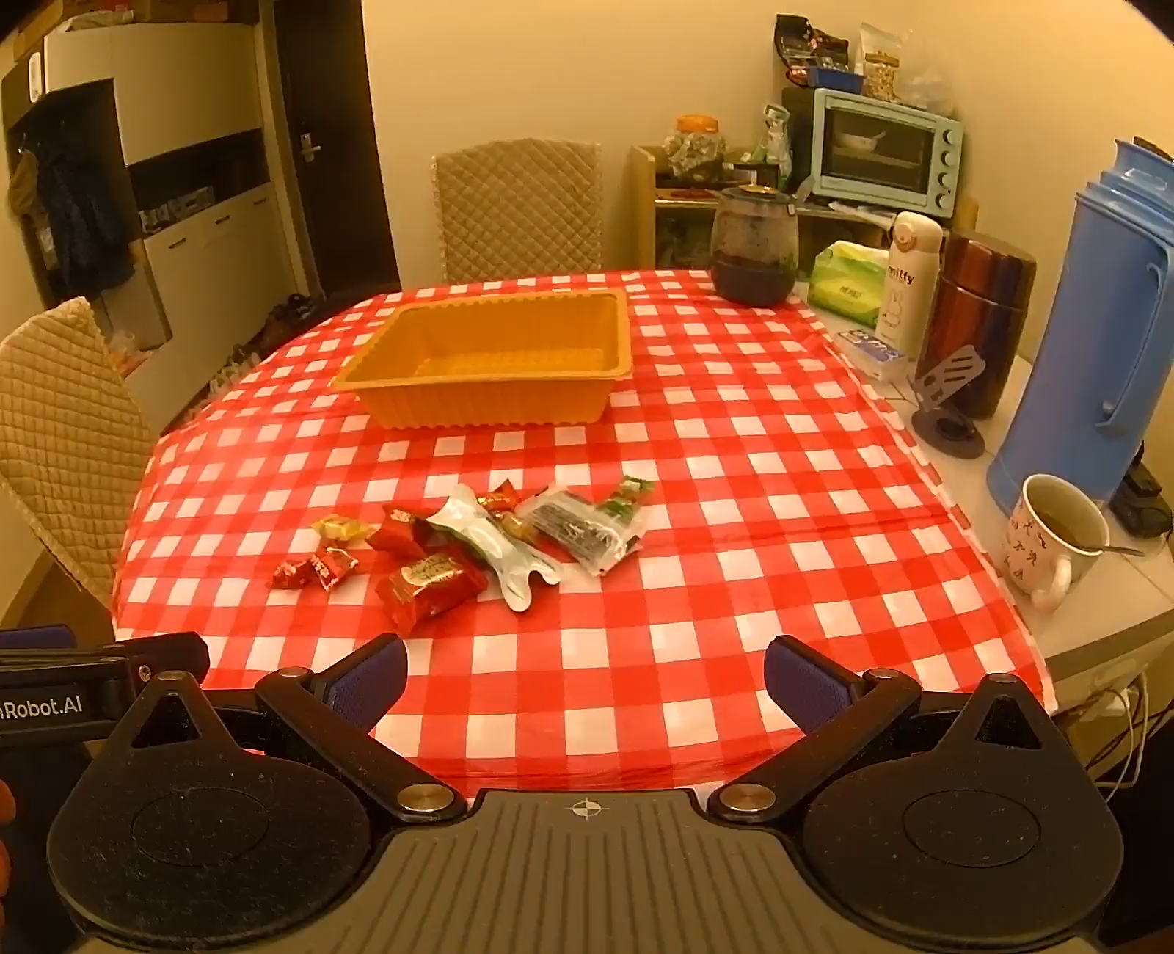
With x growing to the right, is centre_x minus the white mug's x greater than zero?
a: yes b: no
b
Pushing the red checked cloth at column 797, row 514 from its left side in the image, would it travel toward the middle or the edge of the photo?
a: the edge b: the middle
a
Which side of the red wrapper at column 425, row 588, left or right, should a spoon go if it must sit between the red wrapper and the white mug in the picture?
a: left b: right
b
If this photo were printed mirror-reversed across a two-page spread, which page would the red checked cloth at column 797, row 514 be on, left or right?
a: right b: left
b
